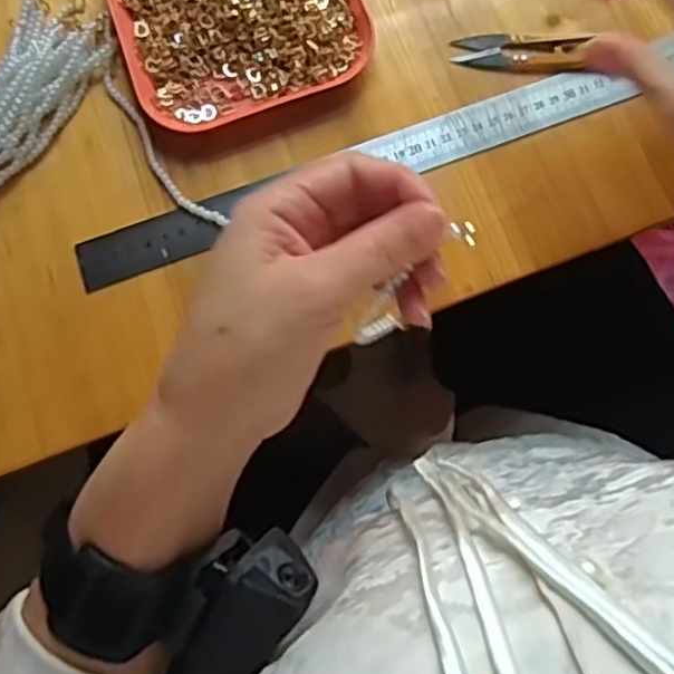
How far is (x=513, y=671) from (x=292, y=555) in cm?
10.6

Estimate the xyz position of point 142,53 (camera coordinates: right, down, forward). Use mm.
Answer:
(-116, -170, 416)

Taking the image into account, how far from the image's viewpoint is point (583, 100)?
0.415m

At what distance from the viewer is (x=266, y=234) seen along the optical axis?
0.266 metres

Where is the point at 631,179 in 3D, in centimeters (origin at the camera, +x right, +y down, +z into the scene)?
(17.1, -9.4, 41.5)

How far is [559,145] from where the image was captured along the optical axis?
41.8 centimetres

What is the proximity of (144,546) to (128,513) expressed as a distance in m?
0.012

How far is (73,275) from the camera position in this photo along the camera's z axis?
0.418 metres

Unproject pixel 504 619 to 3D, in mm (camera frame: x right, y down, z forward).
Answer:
(49, 77, 235)

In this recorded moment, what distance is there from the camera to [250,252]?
0.260 m

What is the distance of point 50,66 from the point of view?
1.333 feet

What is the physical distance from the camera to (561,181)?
1.370 feet

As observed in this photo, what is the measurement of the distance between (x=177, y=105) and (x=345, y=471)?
0.291 m

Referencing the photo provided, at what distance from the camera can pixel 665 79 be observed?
30.6 cm

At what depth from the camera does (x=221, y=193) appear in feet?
1.395

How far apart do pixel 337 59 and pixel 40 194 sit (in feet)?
0.616
